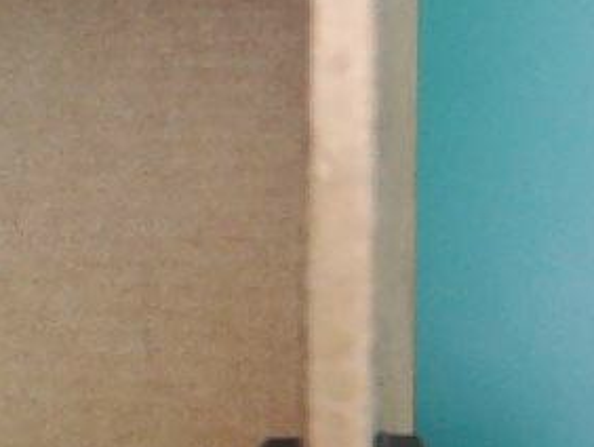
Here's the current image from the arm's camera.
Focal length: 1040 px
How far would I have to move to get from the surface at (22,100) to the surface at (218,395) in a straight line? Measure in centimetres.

around 6.6 cm

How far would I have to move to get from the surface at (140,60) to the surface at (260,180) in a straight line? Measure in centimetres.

around 3.2 cm

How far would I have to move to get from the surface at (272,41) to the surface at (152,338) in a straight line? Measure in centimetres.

around 5.9 cm

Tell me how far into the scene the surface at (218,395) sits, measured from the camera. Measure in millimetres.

around 192 mm

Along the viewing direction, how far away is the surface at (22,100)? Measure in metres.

around 0.197 m

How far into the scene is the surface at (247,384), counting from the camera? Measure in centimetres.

around 19.1 cm

